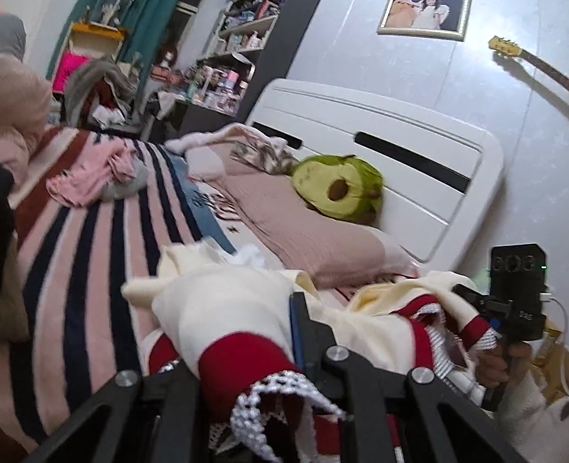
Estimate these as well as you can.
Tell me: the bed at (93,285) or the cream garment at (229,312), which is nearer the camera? The cream garment.
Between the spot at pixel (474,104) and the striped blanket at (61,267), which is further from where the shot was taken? The spot at pixel (474,104).
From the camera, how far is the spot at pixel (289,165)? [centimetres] 113.6 cm.
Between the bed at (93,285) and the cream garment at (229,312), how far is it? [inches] 15.2 in.
